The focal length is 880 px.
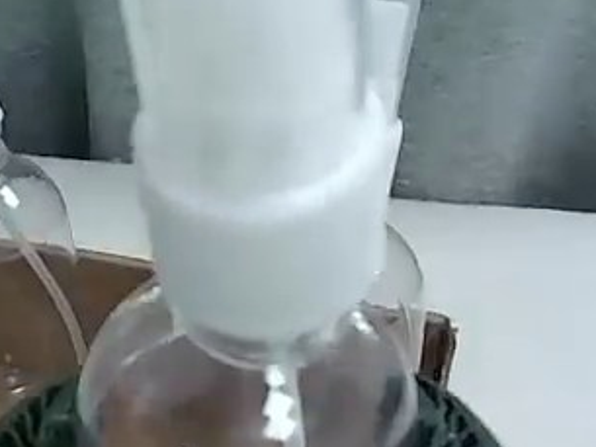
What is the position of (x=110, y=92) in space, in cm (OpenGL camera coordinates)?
(-8.0, 5.6, -38.0)

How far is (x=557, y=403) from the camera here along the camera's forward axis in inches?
11.33

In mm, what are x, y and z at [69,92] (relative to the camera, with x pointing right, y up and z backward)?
(-102, 58, -396)

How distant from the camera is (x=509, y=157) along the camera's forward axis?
0.351 metres

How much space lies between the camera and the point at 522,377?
0.298 m

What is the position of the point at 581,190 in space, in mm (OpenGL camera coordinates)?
(113, 13, -364)

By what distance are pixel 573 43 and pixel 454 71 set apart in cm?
4.1

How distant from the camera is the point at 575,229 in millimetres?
365

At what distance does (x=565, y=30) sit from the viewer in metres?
0.320

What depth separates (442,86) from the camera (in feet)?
1.100

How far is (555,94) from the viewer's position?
33.3cm

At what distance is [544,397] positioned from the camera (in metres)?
0.291

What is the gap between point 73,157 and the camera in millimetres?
421
